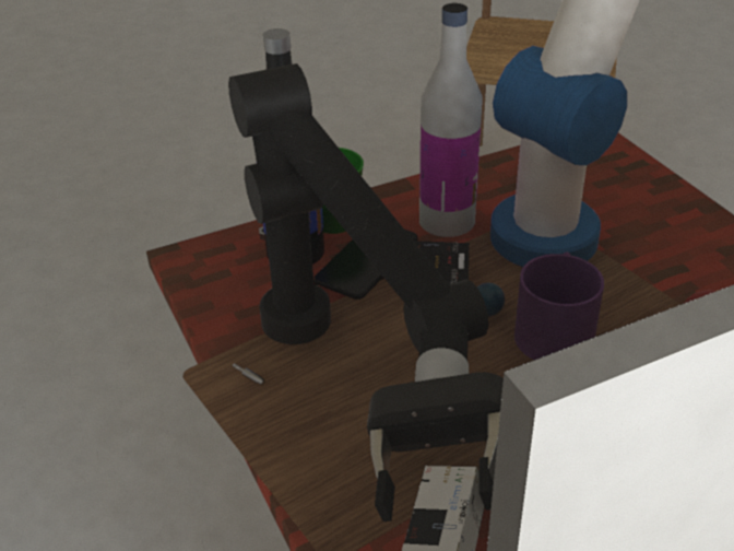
Range to the mug at <555, 320>? No need to be exact.
The depth is 100 centimeters.
What's nearer the camera in this picture, the surface at <475, 473> or the bottle at <450, 135>?
It looks like the surface at <475, 473> is nearer.
how much behind the surface at <707, 387> is the surface at <483, 417>
No need to be exact.
By about 48 centimeters.
which of the ball at <493, 297> and the surface at <473, 488> does the camera see from farther away
Looks like the ball at <493, 297>.
How far apart, point to point, are the ball at <493, 297> and the mug at <555, 320>? No need to be exact.
approx 10 centimeters
The surface at <595, 304> is it farther from camera than the surface at <436, 160>?
No.
Length of the straight line joining the surface at <475, 473> and the bottle at <450, 135>? No need to be exact.
About 50 centimeters apart.
What's the distance to the surface at <561, 274> from the camera position? No need to be exact.
107 centimeters.
